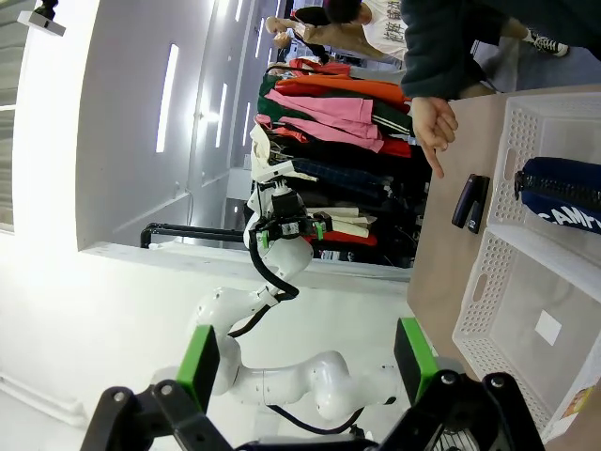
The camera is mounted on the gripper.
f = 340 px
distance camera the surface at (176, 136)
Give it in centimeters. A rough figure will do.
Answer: The surface at (176, 136) sits about 322 cm away.
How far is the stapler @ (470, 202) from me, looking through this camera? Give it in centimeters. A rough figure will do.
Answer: The stapler @ (470, 202) sits about 63 cm away.
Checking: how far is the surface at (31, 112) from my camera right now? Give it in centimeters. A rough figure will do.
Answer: Close to 154 cm.
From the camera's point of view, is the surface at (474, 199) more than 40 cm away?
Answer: Yes.
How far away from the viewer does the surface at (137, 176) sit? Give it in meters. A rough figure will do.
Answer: About 2.52 m from the camera.
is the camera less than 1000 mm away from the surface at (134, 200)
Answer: No.
